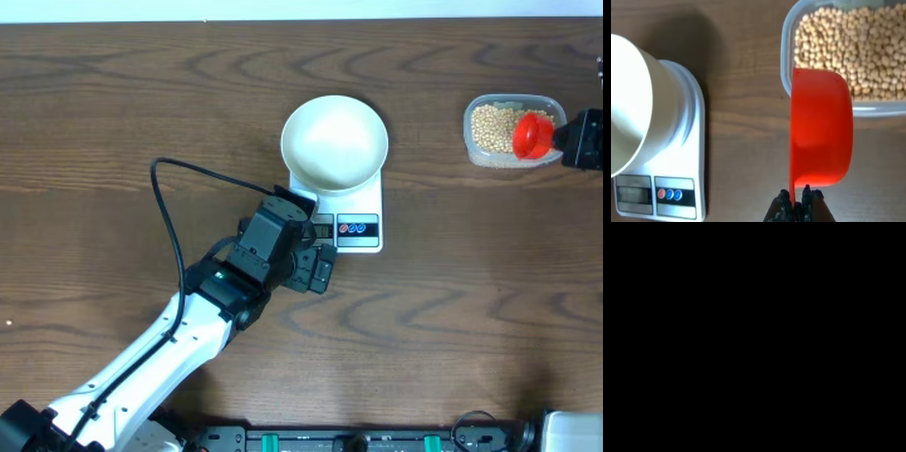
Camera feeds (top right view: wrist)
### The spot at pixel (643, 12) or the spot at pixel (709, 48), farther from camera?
the spot at pixel (643, 12)

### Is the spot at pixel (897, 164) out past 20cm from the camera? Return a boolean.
true

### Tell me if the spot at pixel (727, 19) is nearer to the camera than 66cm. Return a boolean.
true

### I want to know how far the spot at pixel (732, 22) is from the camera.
39.5cm

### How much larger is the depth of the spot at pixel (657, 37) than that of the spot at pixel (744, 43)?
7.0cm

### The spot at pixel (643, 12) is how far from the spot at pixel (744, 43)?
19.8cm

